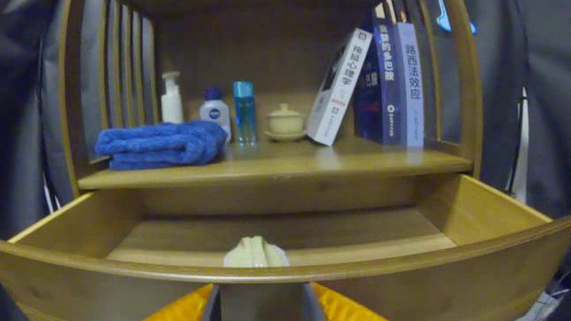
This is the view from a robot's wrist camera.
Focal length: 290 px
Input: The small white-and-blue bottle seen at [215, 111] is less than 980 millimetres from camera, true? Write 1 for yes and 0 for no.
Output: 1
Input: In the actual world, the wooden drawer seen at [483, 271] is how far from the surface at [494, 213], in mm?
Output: about 153 millimetres
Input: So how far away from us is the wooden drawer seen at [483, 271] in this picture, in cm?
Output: about 14.4 centimetres
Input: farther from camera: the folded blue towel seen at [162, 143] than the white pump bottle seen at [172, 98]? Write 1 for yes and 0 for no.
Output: 0
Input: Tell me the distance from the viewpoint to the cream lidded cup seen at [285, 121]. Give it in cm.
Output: about 54.9 centimetres
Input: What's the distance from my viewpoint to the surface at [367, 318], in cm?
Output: about 9.7 centimetres
